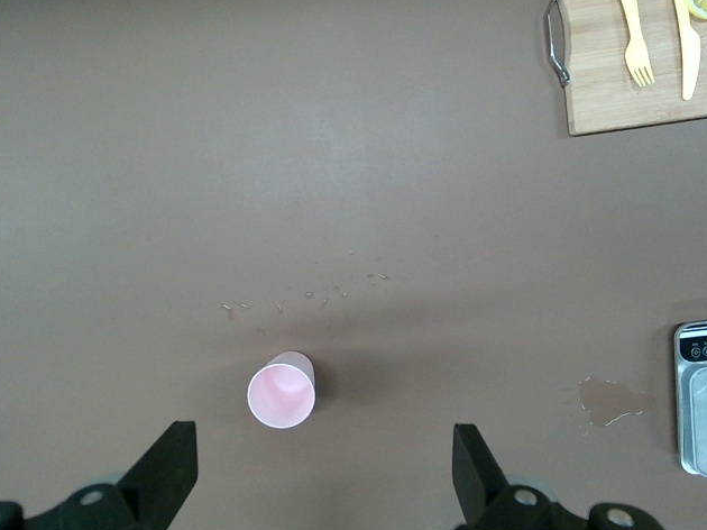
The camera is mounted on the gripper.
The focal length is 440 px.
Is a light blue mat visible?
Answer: No
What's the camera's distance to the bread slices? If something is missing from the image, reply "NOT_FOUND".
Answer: NOT_FOUND
Need depth of the surface at (689, 450) from the camera.
Answer: 0.548 m
Check whether the distance from the camera to the surface at (339, 348) is below 0.41 m.
Answer: No
Any idea how far the surface at (30, 208) is from the cup @ (283, 393)? If something is missing from the image, reply "NOT_FOUND".
Answer: 0.398 m
